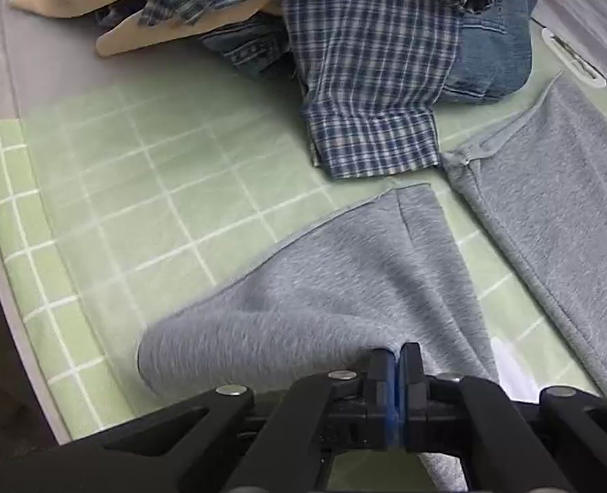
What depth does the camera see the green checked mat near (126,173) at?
About 31.2 centimeters.
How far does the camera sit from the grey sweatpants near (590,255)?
About 36.8 centimeters from the camera.
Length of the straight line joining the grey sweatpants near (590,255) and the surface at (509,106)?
Close to 15.8 centimeters.
